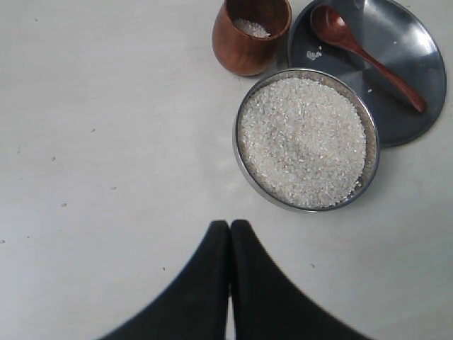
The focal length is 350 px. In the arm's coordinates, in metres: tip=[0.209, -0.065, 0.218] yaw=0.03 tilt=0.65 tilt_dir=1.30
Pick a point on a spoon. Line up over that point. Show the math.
Spoon: pixel (329, 26)
Where the gripper would land: (175, 245)
Gap right in the picture ≈ 0.171 m
Gap up in the picture ≈ 0.255 m
Picture right, in the arm's axes = (cos(yaw), sin(yaw)) = (cos(0.03), sin(0.03)) = (1.000, 0.030)
Picture up, in the arm's axes = (-sin(yaw), cos(yaw)) = (-0.030, 1.000)
Move = gap right × picture right + gap up × picture up = 0.171 × (1.000, 0.030) + 0.255 × (-0.030, 1.000) = (0.163, 0.260) m
New position = tip + move = (0.209, -0.065) + (0.163, 0.260) = (0.372, 0.195) m
Length of the move = √(0.163² + 0.260²) = 0.307 m
Lined up before moving (within 0.02 m)? 0.307 ≥ 0.02, so no
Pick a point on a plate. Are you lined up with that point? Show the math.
Plate: pixel (389, 32)
Where the gripper would land: (175, 245)
Gap right in the picture ≈ 0.257 m
Gap up in the picture ≈ 0.263 m
Picture right, in the arm's axes = (cos(yaw), sin(yaw)) = (cos(0.03), sin(0.03)) = (1.000, 0.030)
Picture up, in the arm's axes = (-sin(yaw), cos(yaw)) = (-0.030, 1.000)
Move = gap right × picture right + gap up × picture up = 0.257 × (1.000, 0.030) + 0.263 × (-0.030, 1.000) = (0.249, 0.271) m
New position = tip + move = (0.209, -0.065) + (0.249, 0.271) = (0.458, 0.206) m
Length of the move = √(0.249² + 0.271²) = 0.368 m
Lined up (within 0.02 m)? 0.368 ≥ 0.02, so no
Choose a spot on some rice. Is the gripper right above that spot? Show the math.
Rice: pixel (302, 141)
Where the gripper would land: (175, 245)
Gap right in the picture ≈ 0.111 m
Gap up in the picture ≈ 0.097 m
Picture right, in the arm's axes = (cos(yaw), sin(yaw)) = (cos(0.03), sin(0.03)) = (1.000, 0.030)
Picture up, in the arm's axes = (-sin(yaw), cos(yaw)) = (-0.030, 1.000)
Move = gap right × picture right + gap up × picture up = 0.111 × (1.000, 0.030) + 0.097 × (-0.030, 1.000) = (0.108, 0.100) m
New position = tip + move = (0.209, -0.065) + (0.108, 0.100) = (0.317, 0.035) m
Length of the move = √(0.108² + 0.100²) = 0.147 m
Lined up (within 0.02 m)? 0.147 ≥ 0.02, so no
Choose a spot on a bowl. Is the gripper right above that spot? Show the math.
Bowl: pixel (323, 78)
Where the gripper would land: (175, 245)
Gap right in the picture ≈ 0.132 m
Gap up in the picture ≈ 0.160 m
Picture right, in the arm's axes = (cos(yaw), sin(yaw)) = (cos(0.03), sin(0.03)) = (1.000, 0.030)
Picture up, in the arm's axes = (-sin(yaw), cos(yaw)) = (-0.030, 1.000)
Move = gap right × picture right + gap up × picture up = 0.132 × (1.000, 0.030) + 0.160 × (-0.030, 1.000) = (0.127, 0.164) m
New position = tip + move = (0.209, -0.065) + (0.127, 0.164) = (0.336, 0.099) m
Length of the move = √(0.127² + 0.164²) = 0.207 m
Lined up (within 0.02 m)? 0.207 ≥ 0.02, so no
